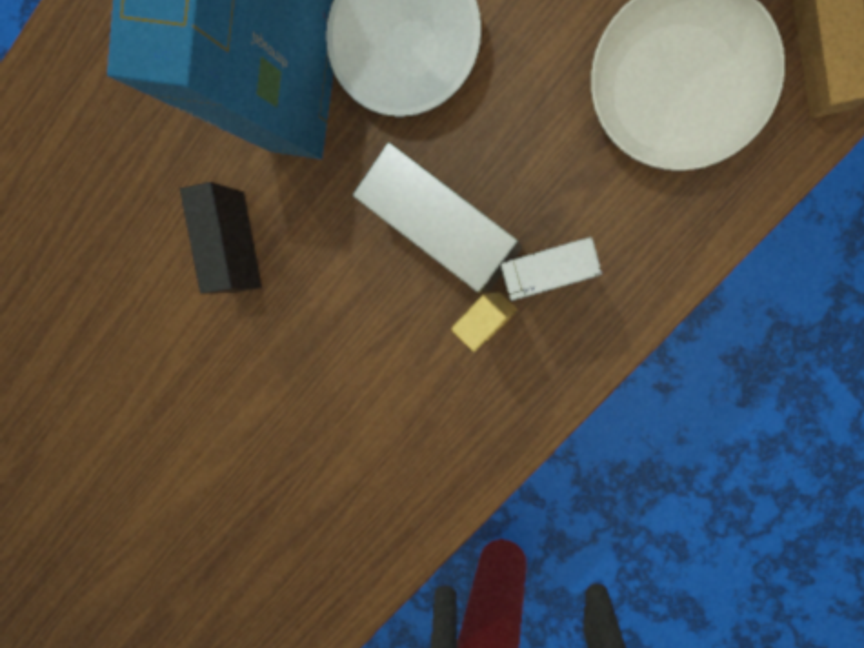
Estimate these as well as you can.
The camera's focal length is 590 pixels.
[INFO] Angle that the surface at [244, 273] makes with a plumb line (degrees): 0
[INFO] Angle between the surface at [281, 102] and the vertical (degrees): 0
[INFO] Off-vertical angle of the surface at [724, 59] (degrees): 89
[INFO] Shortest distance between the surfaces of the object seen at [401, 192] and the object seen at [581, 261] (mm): 5
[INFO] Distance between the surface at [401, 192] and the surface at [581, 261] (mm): 139
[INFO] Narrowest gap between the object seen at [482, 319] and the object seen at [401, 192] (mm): 6
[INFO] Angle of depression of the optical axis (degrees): 78
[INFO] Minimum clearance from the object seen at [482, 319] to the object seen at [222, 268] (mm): 182
